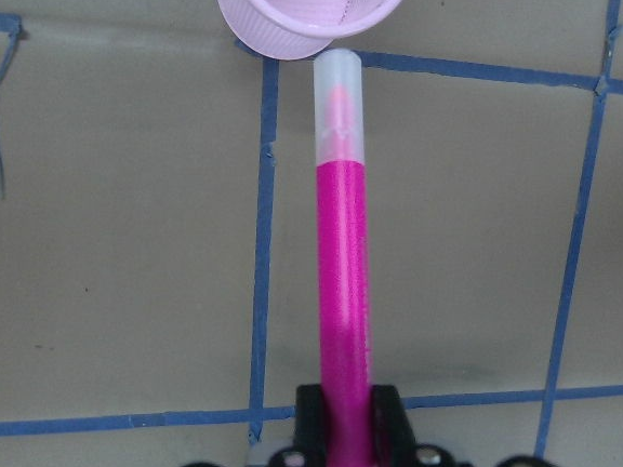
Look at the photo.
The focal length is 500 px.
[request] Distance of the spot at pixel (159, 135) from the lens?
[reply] 30.4 cm
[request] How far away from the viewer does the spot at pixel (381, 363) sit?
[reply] 37.0 cm
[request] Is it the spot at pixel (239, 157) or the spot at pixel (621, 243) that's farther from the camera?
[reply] The spot at pixel (621, 243)
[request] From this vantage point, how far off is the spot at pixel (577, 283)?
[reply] 39.2 cm
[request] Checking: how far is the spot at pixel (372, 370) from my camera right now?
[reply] 36.9 cm
